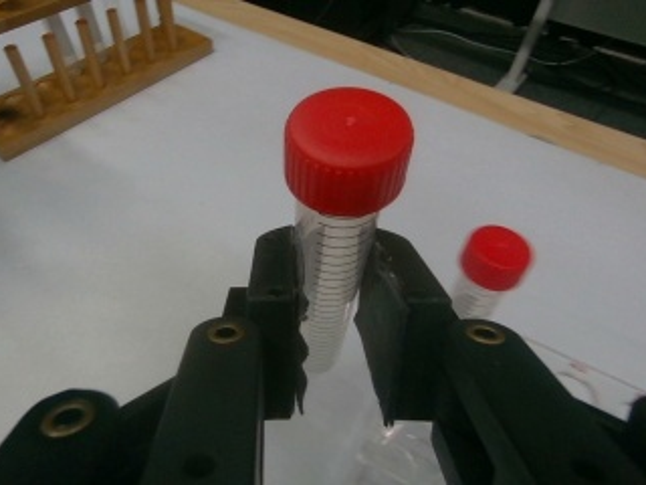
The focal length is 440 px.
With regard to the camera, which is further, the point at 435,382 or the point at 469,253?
the point at 469,253

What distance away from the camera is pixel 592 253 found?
0.322 m

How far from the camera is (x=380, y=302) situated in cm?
8.4

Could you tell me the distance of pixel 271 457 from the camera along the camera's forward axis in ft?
0.702

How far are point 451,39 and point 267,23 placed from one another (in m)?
1.574

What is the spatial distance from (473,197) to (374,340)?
0.287 metres

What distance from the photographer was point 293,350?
7.7cm

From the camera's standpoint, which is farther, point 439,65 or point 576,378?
point 439,65

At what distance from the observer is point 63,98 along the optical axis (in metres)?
0.367

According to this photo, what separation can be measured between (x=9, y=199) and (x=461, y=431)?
0.351 m

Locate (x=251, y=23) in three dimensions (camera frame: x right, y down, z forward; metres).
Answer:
(-0.092, -0.280, 0.553)

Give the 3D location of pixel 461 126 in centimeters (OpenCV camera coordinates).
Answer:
(12.5, -10.6, 41.0)

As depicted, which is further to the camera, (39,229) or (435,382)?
(39,229)

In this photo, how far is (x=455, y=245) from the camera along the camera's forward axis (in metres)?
0.315

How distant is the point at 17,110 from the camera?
352 mm

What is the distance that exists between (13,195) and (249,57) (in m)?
0.272

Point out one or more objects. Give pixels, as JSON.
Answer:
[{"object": "held tube", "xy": [340, 237]}]

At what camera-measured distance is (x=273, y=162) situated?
14.02 inches
